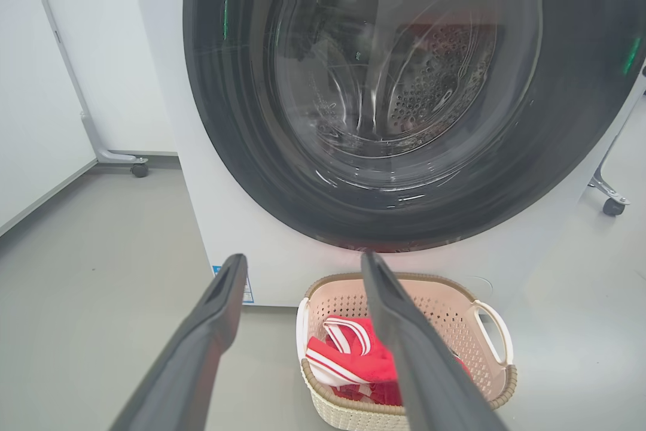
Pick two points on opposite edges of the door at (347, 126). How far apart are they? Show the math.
Actual span ~ 44.4 cm
Endpoints: (203, 126), (609, 126)
Span in pixels = 609 - 203 = 406 px
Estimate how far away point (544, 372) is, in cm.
48.2
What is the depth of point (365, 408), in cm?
31.2
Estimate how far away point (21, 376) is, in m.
0.47
